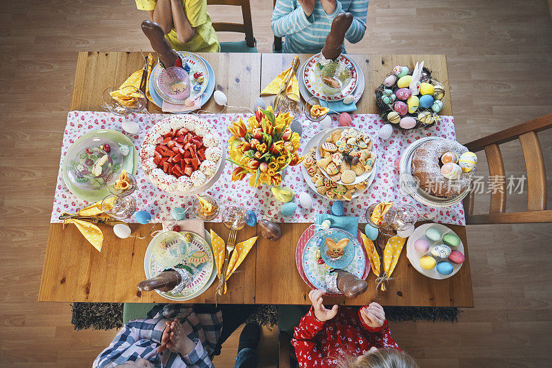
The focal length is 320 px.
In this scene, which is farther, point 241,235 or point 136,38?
point 136,38

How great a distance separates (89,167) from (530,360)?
2.96m

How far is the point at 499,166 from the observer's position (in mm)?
1421

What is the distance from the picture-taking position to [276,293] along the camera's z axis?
1.32m

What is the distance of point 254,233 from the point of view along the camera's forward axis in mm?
1378

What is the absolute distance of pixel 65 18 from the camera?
270cm

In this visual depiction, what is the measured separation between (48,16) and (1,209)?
1624mm

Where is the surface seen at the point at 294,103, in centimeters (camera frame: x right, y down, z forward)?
(8, -36, 144)

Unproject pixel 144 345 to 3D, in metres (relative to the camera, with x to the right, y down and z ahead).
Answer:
(-0.60, 0.74, 1.48)

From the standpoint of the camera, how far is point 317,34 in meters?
1.66

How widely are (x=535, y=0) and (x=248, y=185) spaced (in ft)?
10.1

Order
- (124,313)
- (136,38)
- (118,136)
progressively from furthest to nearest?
1. (136,38)
2. (124,313)
3. (118,136)

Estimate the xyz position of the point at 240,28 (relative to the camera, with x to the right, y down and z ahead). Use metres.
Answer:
(-0.21, -0.92, 1.92)

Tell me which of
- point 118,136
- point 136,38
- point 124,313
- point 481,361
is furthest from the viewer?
point 136,38

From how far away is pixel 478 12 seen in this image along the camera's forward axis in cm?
271

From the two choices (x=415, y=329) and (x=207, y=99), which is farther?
(x=415, y=329)

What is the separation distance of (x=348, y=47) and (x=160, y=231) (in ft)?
7.02

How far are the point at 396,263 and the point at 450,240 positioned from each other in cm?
23

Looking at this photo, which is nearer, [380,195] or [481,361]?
[380,195]

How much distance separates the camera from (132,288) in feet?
4.37

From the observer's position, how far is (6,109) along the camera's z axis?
8.36ft

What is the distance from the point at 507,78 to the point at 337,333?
2439 millimetres

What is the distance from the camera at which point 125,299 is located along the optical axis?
52.3 inches
